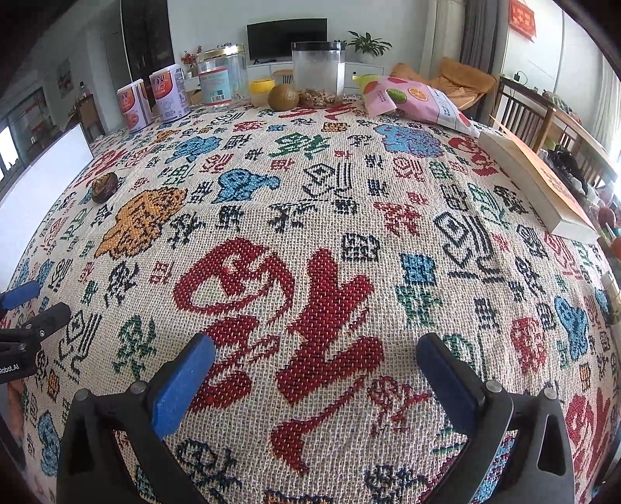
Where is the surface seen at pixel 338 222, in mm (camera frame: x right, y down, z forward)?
(16, -29, 154)

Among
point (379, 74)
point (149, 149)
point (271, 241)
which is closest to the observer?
point (271, 241)

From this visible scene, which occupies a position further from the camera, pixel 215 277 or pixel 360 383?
pixel 215 277

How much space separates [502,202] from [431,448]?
22.9 cm

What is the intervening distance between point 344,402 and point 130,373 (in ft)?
0.386

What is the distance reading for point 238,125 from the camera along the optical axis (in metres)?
0.283

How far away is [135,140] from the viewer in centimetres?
31.9

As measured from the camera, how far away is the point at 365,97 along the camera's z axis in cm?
28.4

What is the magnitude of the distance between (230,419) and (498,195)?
29.2 centimetres

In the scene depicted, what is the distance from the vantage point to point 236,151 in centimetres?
23.1

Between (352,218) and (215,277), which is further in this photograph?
(352,218)

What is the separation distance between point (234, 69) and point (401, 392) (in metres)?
0.480

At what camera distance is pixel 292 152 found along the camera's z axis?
8.73 inches

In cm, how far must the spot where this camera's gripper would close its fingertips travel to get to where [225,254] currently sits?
7.5

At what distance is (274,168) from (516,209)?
249 millimetres

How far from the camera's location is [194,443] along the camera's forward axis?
0.079 m

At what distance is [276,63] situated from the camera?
183.9cm

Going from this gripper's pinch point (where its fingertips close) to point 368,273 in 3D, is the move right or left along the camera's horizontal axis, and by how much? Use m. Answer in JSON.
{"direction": "right", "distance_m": 0.031}

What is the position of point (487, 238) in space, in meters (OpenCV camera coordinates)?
(0.135, -0.022, 0.148)

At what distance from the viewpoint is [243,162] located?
21.3cm

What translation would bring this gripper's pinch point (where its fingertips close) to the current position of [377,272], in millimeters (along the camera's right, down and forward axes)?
(36, -33, 6)

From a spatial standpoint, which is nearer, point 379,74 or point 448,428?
point 448,428

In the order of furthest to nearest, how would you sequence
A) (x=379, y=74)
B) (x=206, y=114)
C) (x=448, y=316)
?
(x=379, y=74) > (x=206, y=114) > (x=448, y=316)

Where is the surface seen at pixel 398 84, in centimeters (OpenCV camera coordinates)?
(13.0, -28.1, 27.1)

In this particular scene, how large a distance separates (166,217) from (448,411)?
0.221m

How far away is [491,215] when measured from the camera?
0.168 meters

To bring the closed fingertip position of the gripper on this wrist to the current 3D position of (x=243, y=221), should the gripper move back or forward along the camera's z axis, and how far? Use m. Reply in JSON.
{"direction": "forward", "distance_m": 0.026}
